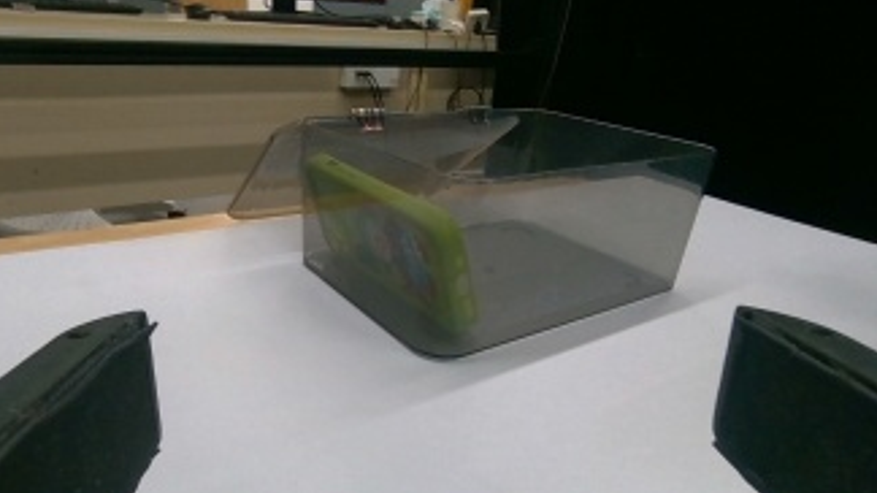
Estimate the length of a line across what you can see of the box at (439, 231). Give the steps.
Real size: about 25.6 cm
Edge pixels: (304, 231), (688, 231)
Apparent size = 688 - 304 = 384 px
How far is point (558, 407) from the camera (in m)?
0.282
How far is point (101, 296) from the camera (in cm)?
35.6
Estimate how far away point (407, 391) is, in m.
0.287
